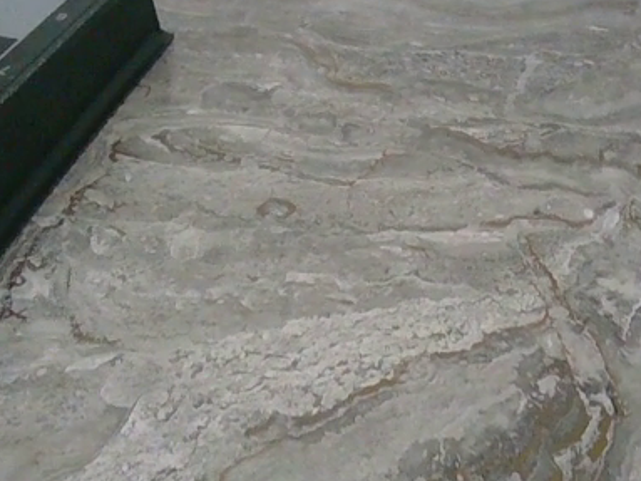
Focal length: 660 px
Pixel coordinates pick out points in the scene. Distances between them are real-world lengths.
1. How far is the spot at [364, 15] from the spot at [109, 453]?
26.3 centimetres
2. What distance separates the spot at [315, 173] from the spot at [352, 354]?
8.9 centimetres
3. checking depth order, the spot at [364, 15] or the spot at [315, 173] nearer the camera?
the spot at [315, 173]
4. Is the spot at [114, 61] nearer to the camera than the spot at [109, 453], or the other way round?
the spot at [109, 453]
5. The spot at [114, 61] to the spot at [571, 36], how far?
23.5 centimetres
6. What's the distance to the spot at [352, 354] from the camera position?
20.9 centimetres
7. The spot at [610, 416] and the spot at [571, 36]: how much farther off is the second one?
15.9 centimetres
